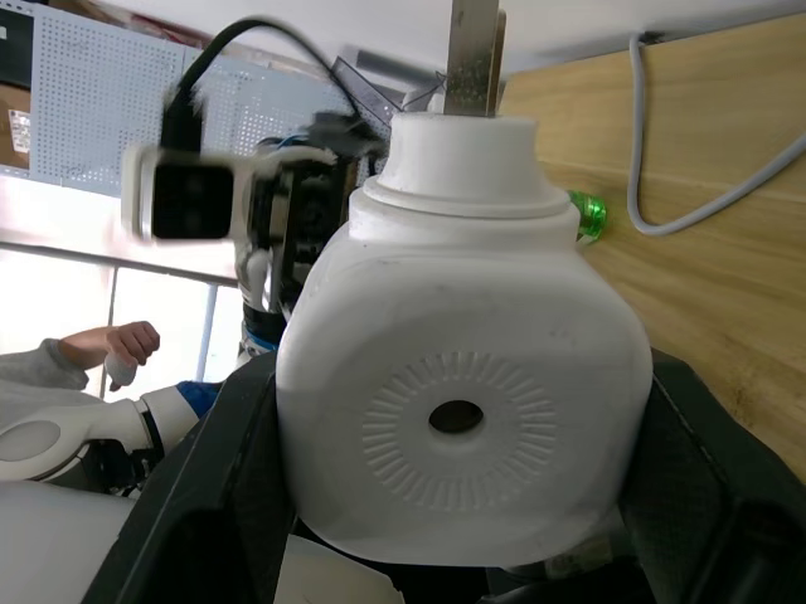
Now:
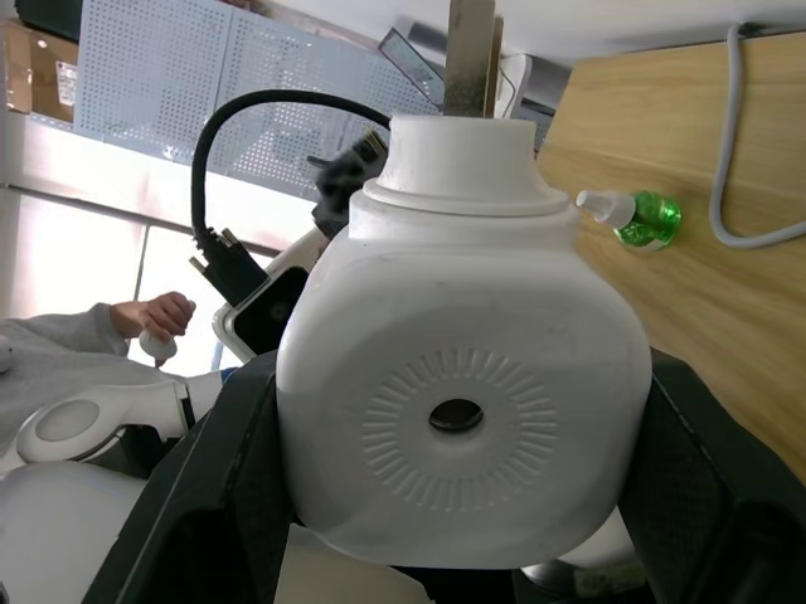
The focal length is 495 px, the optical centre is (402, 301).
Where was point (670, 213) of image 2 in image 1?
[596, 209]
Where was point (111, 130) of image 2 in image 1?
[69, 173]
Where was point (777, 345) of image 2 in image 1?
[693, 321]
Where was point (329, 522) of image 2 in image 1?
on the gripper
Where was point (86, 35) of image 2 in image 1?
[38, 83]
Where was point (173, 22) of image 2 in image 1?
[125, 64]
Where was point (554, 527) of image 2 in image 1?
on the gripper
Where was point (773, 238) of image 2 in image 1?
[681, 223]
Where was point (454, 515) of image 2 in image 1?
moved
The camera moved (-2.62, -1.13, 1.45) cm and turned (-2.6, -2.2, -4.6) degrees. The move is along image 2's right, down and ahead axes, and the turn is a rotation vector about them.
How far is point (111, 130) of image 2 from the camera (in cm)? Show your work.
Match in image 1: (69, 173)
Lens distortion: small
Without the rotation = (69, 173) rotated by (2.6, 2.2, 4.6) degrees = (104, 127)
Disparity in x = 104 − 111 = -7 px, too small to triangulate
Depth ≈ 117.2 cm
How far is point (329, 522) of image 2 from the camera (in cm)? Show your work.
Match in image 1: it moves with the camera, so can't triangulate
Depth ≈ 7.9 cm
